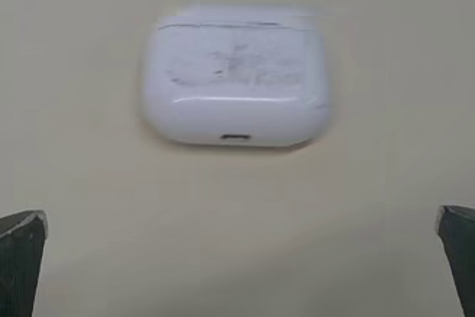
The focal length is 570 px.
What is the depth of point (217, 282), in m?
0.129
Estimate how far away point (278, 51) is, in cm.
14.8
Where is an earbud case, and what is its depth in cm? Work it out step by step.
Location: (235, 94)
Endpoints: (143, 73), (328, 79)
Size in the image = √((328 − 143)² + (79 − 73)²) = 185 px
Real size ≈ 4.8 cm
Distance = focal length × real size ÷ size in the image = 570 × 4.8 ÷ 185 = 14.8 cm
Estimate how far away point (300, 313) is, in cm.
12.1
